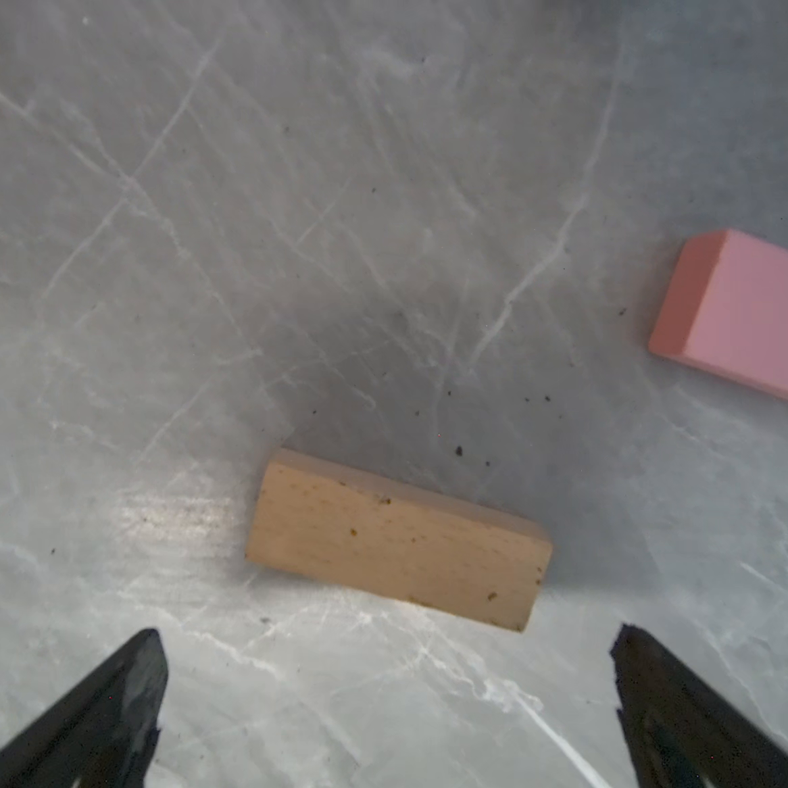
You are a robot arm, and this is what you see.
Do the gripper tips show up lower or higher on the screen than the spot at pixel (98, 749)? The gripper tips are higher in the camera image.
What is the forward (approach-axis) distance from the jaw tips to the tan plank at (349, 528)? 0.025m from the fingertips.
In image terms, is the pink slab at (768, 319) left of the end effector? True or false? False
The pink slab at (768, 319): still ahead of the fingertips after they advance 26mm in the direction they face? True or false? True
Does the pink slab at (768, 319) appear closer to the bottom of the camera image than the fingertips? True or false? False.
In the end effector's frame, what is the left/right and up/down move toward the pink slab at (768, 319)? Shift 0.092m to the right and 0.053m up.
